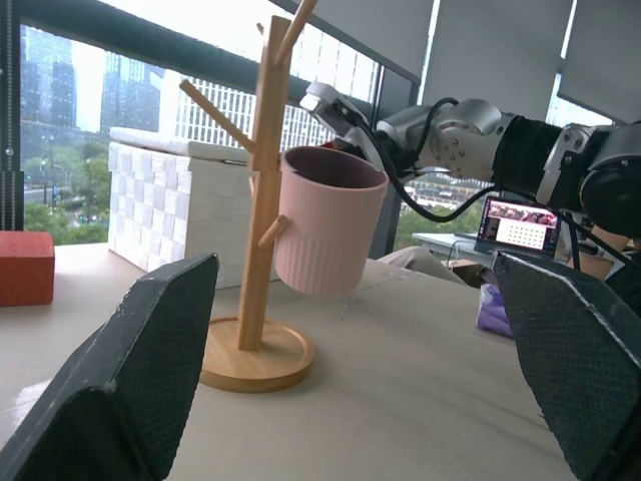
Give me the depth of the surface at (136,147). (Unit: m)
Roughly 0.556 metres.
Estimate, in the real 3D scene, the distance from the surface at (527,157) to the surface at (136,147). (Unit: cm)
Roughly 49.3 centimetres.
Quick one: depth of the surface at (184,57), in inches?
Roughly 33.8 inches.
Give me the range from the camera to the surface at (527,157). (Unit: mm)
Roughly 338 millimetres.
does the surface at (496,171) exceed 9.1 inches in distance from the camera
Yes.
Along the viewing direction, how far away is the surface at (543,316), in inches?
Roughly 3.1 inches.
